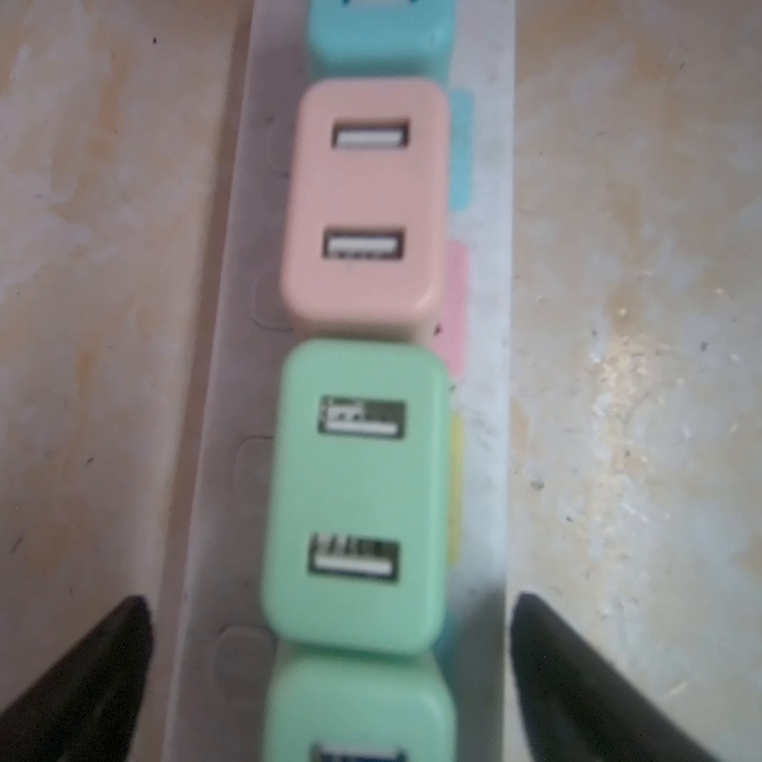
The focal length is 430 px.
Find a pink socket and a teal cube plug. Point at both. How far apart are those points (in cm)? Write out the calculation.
Pink socket: at (366, 242), depth ≈ 6.6 cm
Teal cube plug: at (357, 528), depth ≈ 5.9 cm
Gap in the image plane ≈ 3.9 cm
Depth gap = 6.6 - 5.9 = 0.7 cm
Straight-line distance = √(gap in the image plane² + depth gap²) = √(3.9² + 0.7²) = 4.0 cm
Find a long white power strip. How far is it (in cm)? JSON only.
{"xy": [221, 644], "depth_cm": 10.2}
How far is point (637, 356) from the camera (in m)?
0.131
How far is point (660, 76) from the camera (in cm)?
14.4
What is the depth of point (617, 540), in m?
0.124
